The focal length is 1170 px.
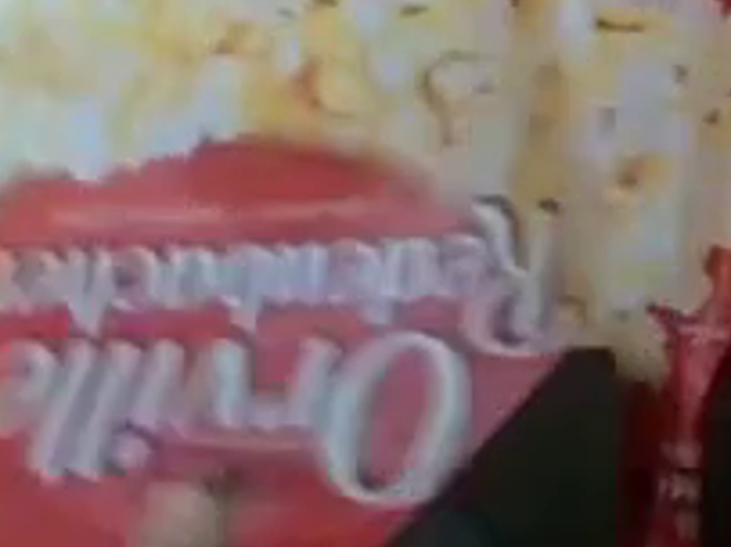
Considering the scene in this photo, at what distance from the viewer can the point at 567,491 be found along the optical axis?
75mm

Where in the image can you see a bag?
(279,232)

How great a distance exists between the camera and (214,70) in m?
0.140

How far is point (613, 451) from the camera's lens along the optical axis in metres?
0.084

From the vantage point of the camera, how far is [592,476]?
0.257ft

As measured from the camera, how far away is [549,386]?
9.5 centimetres
